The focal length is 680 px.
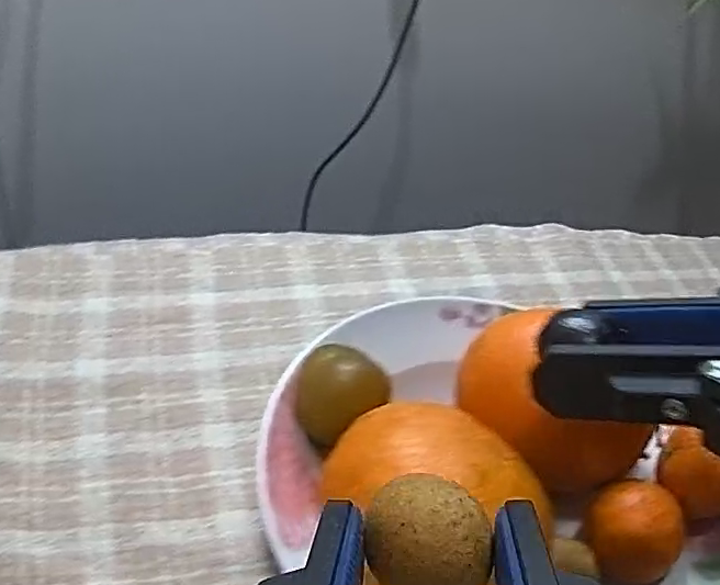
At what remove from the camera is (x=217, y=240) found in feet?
1.114

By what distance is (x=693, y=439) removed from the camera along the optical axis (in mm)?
212

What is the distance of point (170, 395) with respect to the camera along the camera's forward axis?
0.258 meters

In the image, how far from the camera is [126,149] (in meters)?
0.455

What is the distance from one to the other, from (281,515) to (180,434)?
70mm

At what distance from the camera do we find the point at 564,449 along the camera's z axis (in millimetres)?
216

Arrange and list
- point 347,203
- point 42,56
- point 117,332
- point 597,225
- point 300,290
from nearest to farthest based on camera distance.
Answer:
point 117,332 → point 300,290 → point 42,56 → point 347,203 → point 597,225

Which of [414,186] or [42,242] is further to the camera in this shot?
[414,186]

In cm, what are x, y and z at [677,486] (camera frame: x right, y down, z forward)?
(11.0, 6.7, 20.9)

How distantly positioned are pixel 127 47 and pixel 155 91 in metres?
0.038

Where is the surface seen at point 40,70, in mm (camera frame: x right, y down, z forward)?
(-214, -149, 396)

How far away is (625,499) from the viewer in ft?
0.670

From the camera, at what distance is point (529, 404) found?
0.712ft

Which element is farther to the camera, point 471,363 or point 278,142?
point 278,142

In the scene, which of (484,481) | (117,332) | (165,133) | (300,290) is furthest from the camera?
(165,133)

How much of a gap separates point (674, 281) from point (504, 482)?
28.5cm

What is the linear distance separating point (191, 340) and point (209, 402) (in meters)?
0.034

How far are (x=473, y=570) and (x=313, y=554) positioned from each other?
3.1cm

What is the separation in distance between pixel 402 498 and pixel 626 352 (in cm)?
6.6

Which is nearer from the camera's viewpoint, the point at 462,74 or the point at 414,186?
the point at 462,74

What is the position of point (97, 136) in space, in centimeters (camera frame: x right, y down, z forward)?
(-18.6, -11.1, 44.1)

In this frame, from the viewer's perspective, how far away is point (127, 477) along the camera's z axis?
225mm

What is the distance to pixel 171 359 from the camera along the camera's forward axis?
0.271 meters
